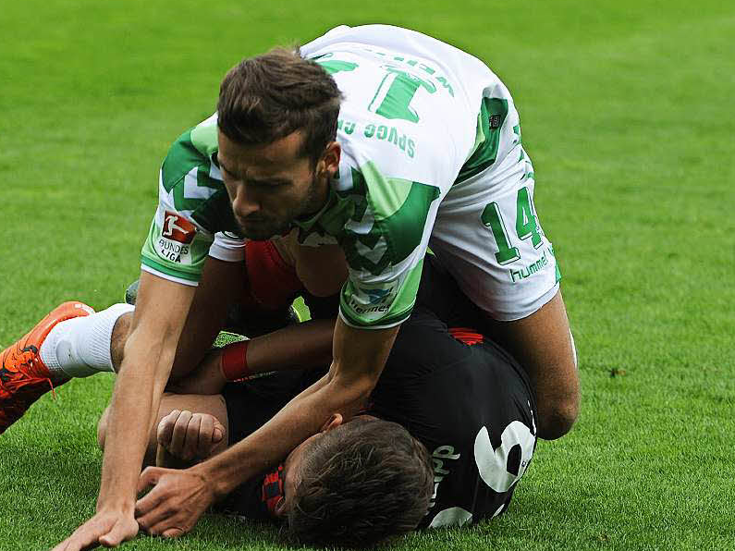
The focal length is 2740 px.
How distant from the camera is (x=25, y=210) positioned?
18.8 meters

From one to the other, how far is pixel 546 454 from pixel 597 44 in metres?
28.7

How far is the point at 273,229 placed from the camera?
683cm

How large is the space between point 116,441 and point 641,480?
99.4 inches

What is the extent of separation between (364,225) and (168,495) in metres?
1.12

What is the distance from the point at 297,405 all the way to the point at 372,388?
218mm

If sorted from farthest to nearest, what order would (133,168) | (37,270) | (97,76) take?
(97,76) → (133,168) → (37,270)

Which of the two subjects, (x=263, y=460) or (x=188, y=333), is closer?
(x=263, y=460)

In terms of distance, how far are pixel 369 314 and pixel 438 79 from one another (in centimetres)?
113

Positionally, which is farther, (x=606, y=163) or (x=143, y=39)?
(x=143, y=39)

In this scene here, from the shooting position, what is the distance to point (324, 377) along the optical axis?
25.9 feet

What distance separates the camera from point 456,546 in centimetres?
773

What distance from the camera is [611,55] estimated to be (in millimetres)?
36844

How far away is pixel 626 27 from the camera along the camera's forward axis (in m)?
40.9

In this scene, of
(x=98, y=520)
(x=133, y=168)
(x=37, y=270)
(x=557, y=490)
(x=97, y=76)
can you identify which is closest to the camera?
(x=98, y=520)

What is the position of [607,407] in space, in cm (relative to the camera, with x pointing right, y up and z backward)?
(96, -53, -1096)

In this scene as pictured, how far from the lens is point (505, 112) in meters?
8.80

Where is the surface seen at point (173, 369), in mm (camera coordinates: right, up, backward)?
(-651, -314, -9186)

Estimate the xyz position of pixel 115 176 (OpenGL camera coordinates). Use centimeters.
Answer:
(-200, 79, -2176)

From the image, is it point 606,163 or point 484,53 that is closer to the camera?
point 606,163

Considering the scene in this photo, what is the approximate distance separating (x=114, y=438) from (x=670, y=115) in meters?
23.0

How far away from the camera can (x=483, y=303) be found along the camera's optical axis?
30.8ft

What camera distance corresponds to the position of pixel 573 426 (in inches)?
408
